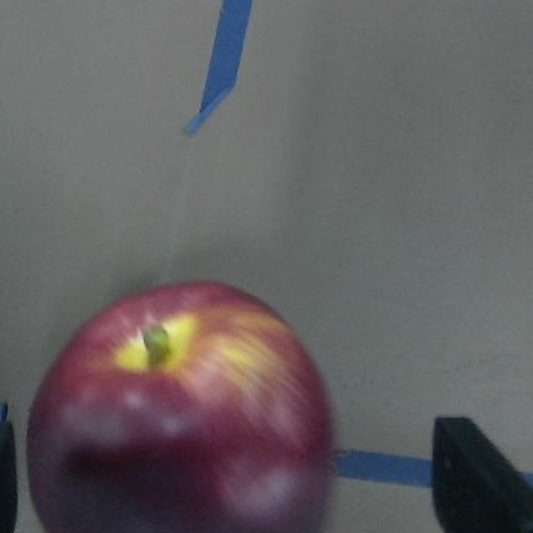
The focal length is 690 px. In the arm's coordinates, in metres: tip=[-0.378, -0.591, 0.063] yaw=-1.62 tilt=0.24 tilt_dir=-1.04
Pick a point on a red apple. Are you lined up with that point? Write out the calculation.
Red apple: pixel (180, 419)
Where the gripper would land: (185, 393)
Gap right in the image ≈ -0.002 m
Gap up in the image ≈ -0.006 m
Image right, in the arm's axes = (cos(yaw), sin(yaw)) = (cos(-1.62), sin(-1.62)) = (-0.049, -0.999)
Image up, in the arm's axes = (-sin(yaw), cos(yaw)) = (0.999, -0.049)
Move = gap right × image right + gap up × image up = -0.002 × (-0.049, -0.999) + (-0.006) × (0.999, -0.049) = (-0.006, 0.002) m
Goal = tip + move = (-0.378, -0.591) + (-0.006, 0.002) = (-0.384, -0.589) m
Length of the move = √((-0.006)² + 0.002²) = 0.006 m
Lined up (within 0.02 m)? 0.006 < 0.02, so yes
